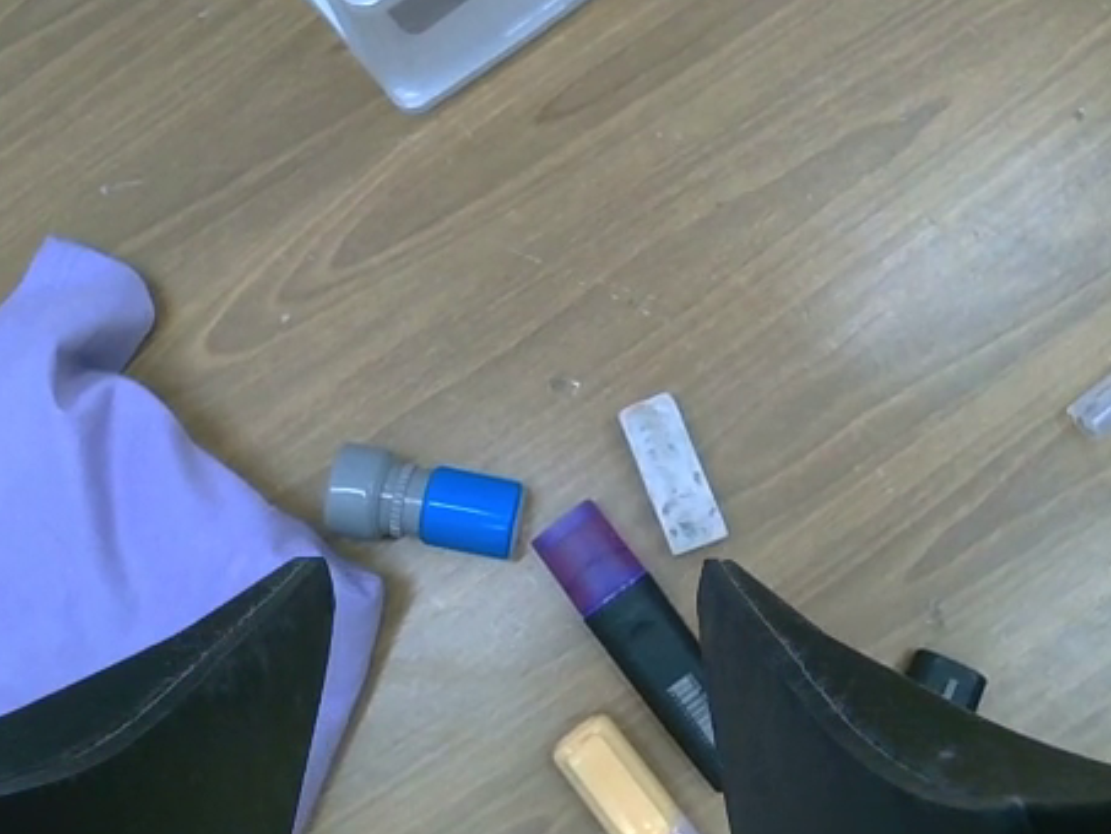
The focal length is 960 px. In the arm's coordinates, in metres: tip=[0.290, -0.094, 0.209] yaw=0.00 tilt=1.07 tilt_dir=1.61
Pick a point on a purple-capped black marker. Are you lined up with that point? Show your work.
Purple-capped black marker: pixel (587, 558)
Where the gripper would land if it went straight down: (583, 618)
Gap right in the picture: about 0.002 m
Gap up in the picture: about 0.020 m
Picture right, in the arm's axes = (cos(yaw), sin(yaw)) = (cos(0.00), sin(0.00)) = (1.000, 0.000)
Picture up, in the arm's axes = (-sin(yaw), cos(yaw)) = (0.000, 1.000)
Move = gap right * picture right + gap up * picture up = 0.002 * (1.000, 0.000) + 0.020 * (0.000, 1.000) = (0.002, 0.020) m
New position = tip + move = (0.290, -0.094) + (0.002, 0.020) = (0.292, -0.074) m
Distance to move = sqrt(0.002^2 + 0.020^2) = 0.02010 m
Lined up (within 0.02 m)? 0.02010 >= 0.02, so no
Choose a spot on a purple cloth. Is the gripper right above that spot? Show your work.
Purple cloth: pixel (52, 533)
Where the gripper would land if it went straight down: (583, 618)
Gap right in the picture: about -0.174 m
Gap up in the picture: about 0.028 m
Picture right, in the arm's axes = (cos(yaw), sin(yaw)) = (cos(0.00), sin(0.00)) = (1.000, 0.000)
Picture up, in the arm's axes = (-sin(yaw), cos(yaw)) = (0.000, 1.000)
Move = gap right * picture right + gap up * picture up = -0.174 * (1.000, 0.000) + 0.028 * (0.000, 1.000) = (-0.174, 0.028) m
New position = tip + move = (0.290, -0.094) + (-0.174, 0.028) = (0.116, -0.066) m
Distance to move = sqrt((-0.174)^2 + 0.028^2) = 0.176 m
Lined up (within 0.02 m)? 0.176 >= 0.02, so no
